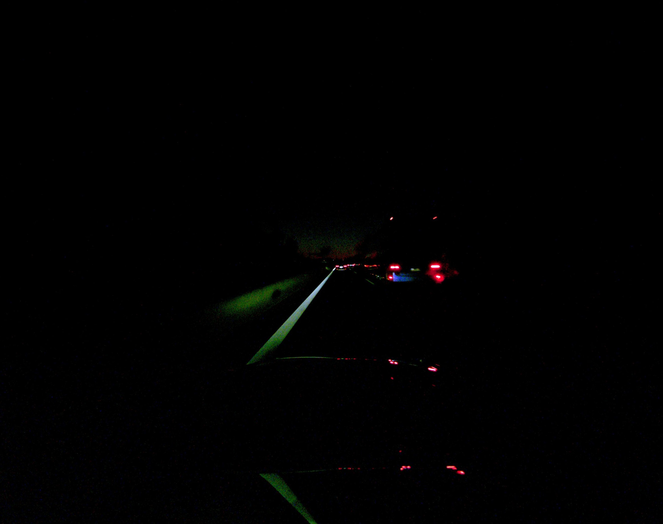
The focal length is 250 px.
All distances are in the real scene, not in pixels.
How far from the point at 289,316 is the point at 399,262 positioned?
6.75 metres

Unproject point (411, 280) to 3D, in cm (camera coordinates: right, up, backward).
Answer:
(363, -93, -1188)

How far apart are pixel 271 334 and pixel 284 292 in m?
6.00

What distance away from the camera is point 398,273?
11.9 metres

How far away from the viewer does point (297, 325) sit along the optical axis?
5934 mm

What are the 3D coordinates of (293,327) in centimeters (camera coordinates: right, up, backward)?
(-100, -153, -577)

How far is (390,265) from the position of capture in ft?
43.3

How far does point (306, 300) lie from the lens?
32.2 feet

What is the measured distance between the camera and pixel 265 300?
8395 mm

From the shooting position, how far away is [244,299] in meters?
6.73

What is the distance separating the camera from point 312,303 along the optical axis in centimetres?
898

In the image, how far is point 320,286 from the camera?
50.1ft

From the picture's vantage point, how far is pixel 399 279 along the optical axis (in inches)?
469

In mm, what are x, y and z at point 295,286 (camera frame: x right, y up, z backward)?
(-2256, -1410, -13642)
